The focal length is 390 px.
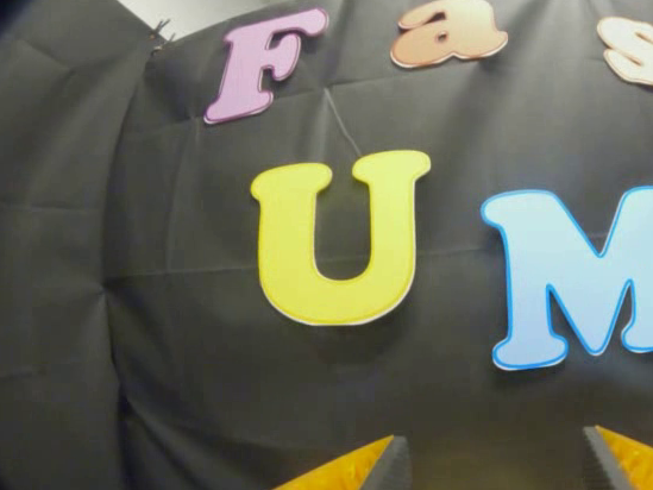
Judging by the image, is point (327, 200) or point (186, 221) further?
point (186, 221)

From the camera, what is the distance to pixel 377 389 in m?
0.620

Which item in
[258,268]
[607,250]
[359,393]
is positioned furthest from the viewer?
[258,268]

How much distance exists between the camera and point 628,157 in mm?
505

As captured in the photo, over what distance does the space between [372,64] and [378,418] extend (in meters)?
0.767

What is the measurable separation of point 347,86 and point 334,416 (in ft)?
2.338

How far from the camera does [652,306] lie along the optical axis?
45.7 cm

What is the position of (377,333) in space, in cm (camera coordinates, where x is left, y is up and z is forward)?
(-8.2, -17.0, 63.0)

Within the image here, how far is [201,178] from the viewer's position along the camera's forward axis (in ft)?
2.643

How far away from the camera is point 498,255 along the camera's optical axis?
1.881 ft

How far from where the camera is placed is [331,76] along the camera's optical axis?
28.84 inches

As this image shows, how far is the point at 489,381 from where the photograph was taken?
21.79 inches

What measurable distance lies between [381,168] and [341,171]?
0.242 feet

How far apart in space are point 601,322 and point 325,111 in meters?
0.681

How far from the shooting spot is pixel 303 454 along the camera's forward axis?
0.662 meters

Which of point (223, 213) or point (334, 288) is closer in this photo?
point (334, 288)

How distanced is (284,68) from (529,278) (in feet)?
2.349

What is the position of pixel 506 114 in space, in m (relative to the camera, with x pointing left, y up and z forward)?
(-0.301, 0.276, 0.596)

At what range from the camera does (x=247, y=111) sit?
791mm

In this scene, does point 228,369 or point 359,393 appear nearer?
point 359,393

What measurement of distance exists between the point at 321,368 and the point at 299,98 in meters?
0.594

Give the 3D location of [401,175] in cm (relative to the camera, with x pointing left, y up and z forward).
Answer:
(-12.5, 13.8, 64.6)

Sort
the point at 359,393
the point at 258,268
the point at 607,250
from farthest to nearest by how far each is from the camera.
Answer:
the point at 258,268 → the point at 359,393 → the point at 607,250
